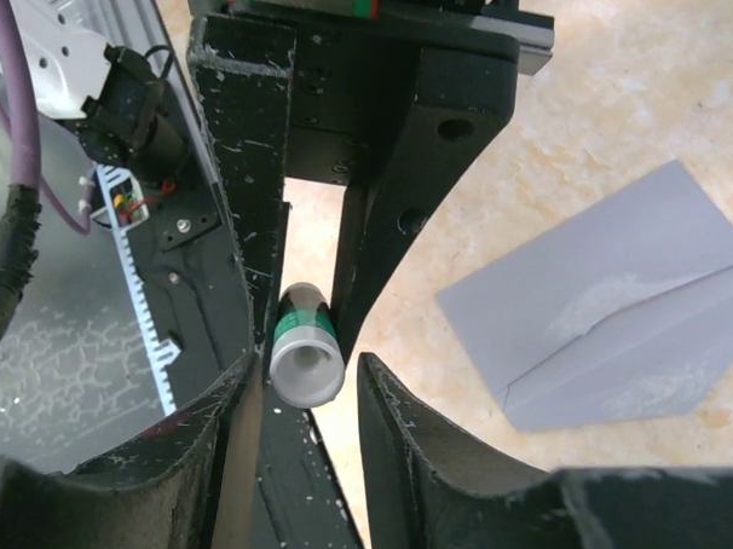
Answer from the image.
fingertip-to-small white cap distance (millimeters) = 12
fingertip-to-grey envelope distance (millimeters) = 341
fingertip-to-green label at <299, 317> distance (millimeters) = 14
